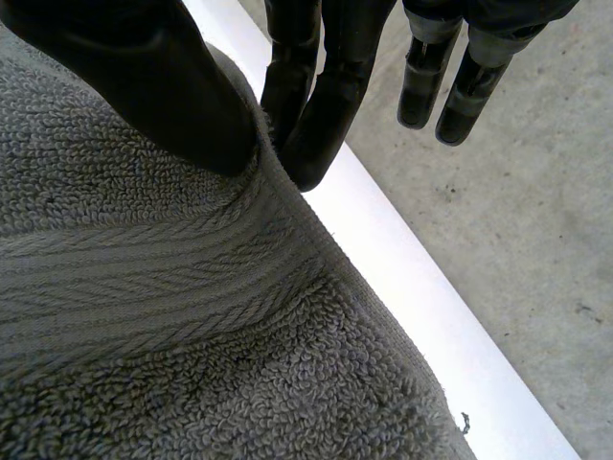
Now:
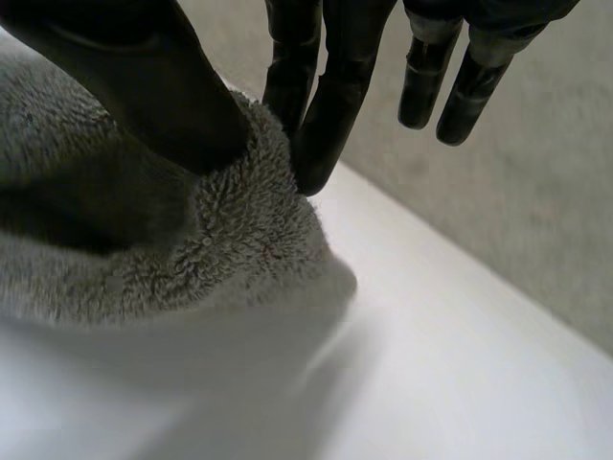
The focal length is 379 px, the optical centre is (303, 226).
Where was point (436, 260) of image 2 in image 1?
[435, 321]
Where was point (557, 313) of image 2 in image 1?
[574, 439]
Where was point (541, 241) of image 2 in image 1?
[582, 338]
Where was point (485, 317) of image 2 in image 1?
[478, 430]
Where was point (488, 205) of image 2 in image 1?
[526, 270]
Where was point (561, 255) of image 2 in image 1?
[605, 367]
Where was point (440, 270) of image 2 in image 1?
[436, 339]
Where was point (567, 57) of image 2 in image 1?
out of view
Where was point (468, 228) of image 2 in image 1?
[490, 290]
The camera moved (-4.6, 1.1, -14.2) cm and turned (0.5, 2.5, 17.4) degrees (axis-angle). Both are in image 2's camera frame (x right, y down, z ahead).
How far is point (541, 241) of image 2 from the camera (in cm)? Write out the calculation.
In image 1: (582, 338)
Lens distortion: small
Without the rotation = (582, 338) rotated by (-0.5, -2.5, -17.4) degrees = (578, 254)
Shift in x = 578 - 541 = 37 px
Pixels from centre = 578 - 303 = 275 px
Depth = (focal length × move right - pixels from centre × move ahead) / shift = (379 × (-4.6) - 275 × (-14.2)) / 37 = (-1743.4 - (-3905)) / 37 = 2161.6 / 37 = 58.4 cm
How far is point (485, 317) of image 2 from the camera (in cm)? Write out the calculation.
In image 1: (478, 430)
Lens distortion: small
Without the rotation = (478, 430) rotated by (-0.5, -2.5, -17.4) degrees = (511, 371)
Shift in y = 371 - 317 = 54 px
Pixels from centre = 371 - 226 = 145 px
Depth = (focal length × move down - pixels from centre × move ahead) / shift = (379 × 1.1 - 145 × (-14.2)) / 54 = (416.9 - (-2059)) / 54 = 2475.9 / 54 = 45.9 cm
